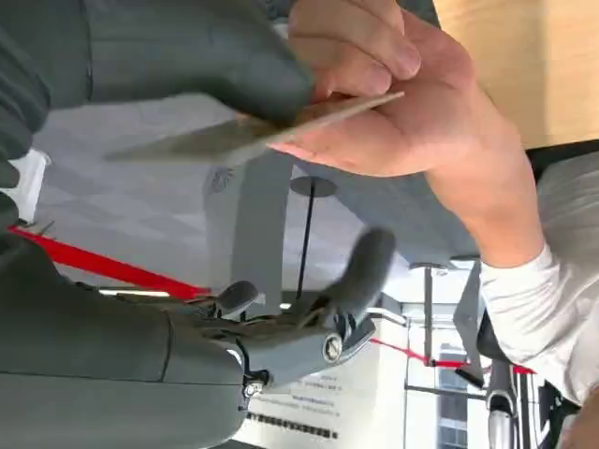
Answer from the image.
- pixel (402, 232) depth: 326.5 cm
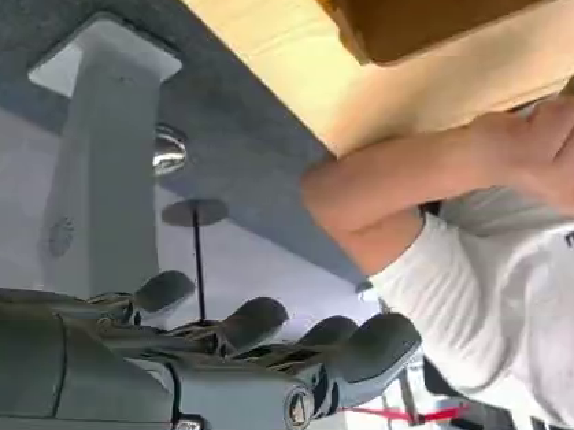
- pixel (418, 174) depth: 55.3 cm
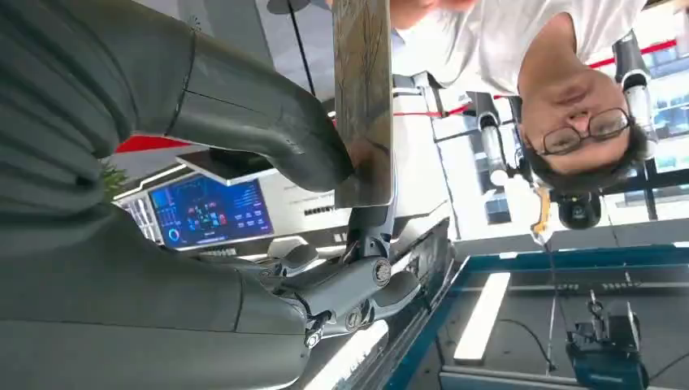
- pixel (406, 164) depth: 588.0 cm
